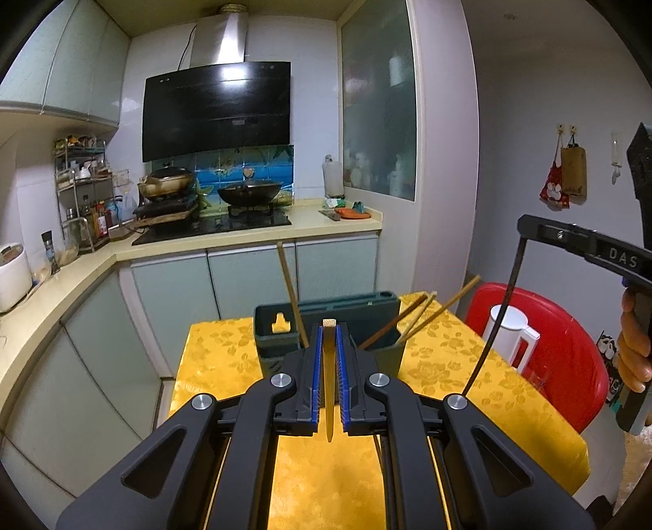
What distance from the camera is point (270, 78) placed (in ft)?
3.434

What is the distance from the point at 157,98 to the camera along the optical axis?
0.883 m

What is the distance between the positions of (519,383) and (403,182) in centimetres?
79.5

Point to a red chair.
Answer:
(571,358)

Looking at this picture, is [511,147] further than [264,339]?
Yes

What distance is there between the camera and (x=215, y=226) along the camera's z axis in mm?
1039

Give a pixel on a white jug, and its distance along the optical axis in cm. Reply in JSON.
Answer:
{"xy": [512, 336], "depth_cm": 55.7}

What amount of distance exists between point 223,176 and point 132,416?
1.323 m

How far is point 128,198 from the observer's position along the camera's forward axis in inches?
42.39

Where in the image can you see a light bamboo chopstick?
(328,379)

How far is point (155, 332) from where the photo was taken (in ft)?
3.159

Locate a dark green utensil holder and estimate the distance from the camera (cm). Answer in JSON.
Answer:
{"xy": [346, 314], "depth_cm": 34.7}

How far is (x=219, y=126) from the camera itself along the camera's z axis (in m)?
1.083

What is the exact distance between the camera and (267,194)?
110.8cm

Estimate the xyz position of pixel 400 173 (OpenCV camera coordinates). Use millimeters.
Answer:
(295, -386, 908)

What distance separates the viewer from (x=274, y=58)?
109.6 centimetres

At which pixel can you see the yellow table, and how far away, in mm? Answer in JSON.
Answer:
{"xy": [220, 358], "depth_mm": 460}

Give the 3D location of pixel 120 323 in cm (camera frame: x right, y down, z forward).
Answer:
(-86.3, 22.0, 78.0)

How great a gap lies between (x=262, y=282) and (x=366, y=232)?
0.503 meters

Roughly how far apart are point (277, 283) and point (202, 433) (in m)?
1.021

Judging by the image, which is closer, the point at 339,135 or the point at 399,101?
the point at 399,101

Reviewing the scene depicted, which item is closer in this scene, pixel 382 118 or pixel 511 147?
pixel 382 118
